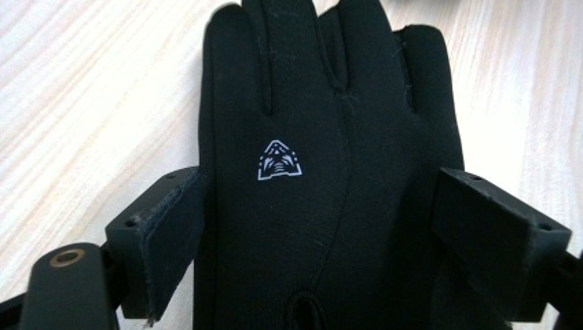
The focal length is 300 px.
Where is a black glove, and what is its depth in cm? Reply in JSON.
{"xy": [329, 136], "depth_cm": 11.3}
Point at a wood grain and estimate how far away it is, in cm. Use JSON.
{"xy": [102, 59], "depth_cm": 15.0}
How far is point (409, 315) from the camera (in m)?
0.092
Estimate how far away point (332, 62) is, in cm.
13.6
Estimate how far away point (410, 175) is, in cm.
10.8
